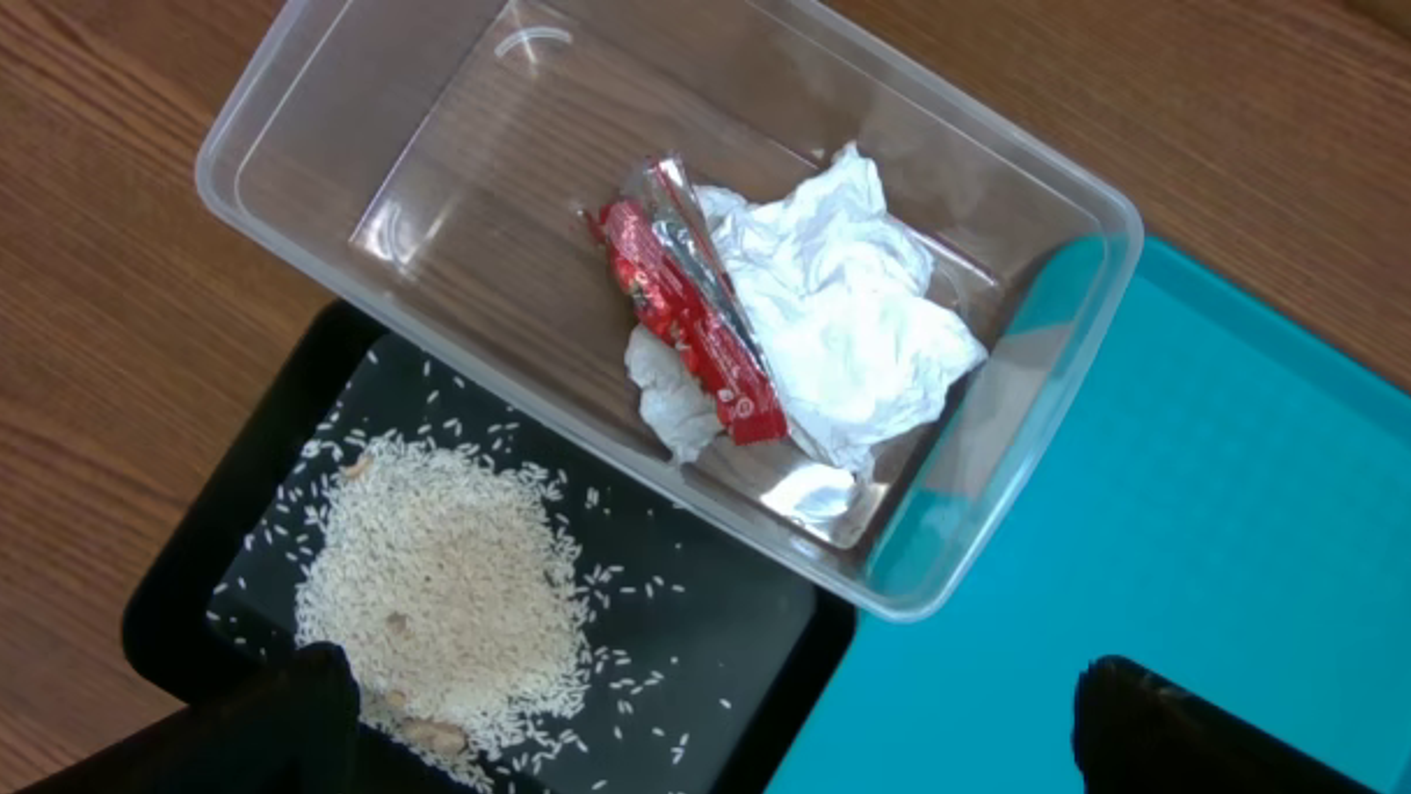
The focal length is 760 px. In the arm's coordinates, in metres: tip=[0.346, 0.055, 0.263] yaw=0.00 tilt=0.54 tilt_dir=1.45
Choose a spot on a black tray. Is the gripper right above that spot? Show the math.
Black tray: at (755, 630)
Where the gripper would land: (675, 533)
Offset right in the picture ~ 0.039 m
Offset up in the picture ~ -0.046 m
Picture right, in the arm's axes = (cos(yaw), sin(yaw)) = (cos(0.00), sin(0.00)) = (1.000, 0.000)
Picture up, in the arm's axes = (-sin(yaw), cos(yaw)) = (0.000, 1.000)
Move = offset right * picture right + offset up * picture up = 0.039 * (1.000, 0.000) + (-0.046) * (0.000, 1.000) = (0.039, -0.046) m
Target = tip + move = (0.346, 0.055) + (0.039, -0.046) = (0.385, 0.009) m
Distance to move = sqrt(0.039**2 + (-0.046)**2) = 0.060 m
Lined up (within 0.02 m)? 0.060 >= 0.02, so no
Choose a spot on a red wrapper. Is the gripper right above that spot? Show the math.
Red wrapper: at (648, 224)
Where the gripper would land: (675, 533)
Offset right in the picture ~ -0.016 m
Offset up in the picture ~ 0.135 m
Picture right, in the arm's axes = (cos(yaw), sin(yaw)) = (cos(0.00), sin(0.00)) = (1.000, 0.000)
Picture up, in the arm's axes = (-sin(yaw), cos(yaw)) = (0.000, 1.000)
Move = offset right * picture right + offset up * picture up = -0.016 * (1.000, 0.000) + 0.135 * (0.000, 1.000) = (-0.016, 0.135) m
Target = tip + move = (0.346, 0.055) + (-0.016, 0.135) = (0.330, 0.190) m
Distance to move = sqrt((-0.016)**2 + 0.135**2) = 0.136 m
Lined up (within 0.02 m)? 0.136 >= 0.02, so no
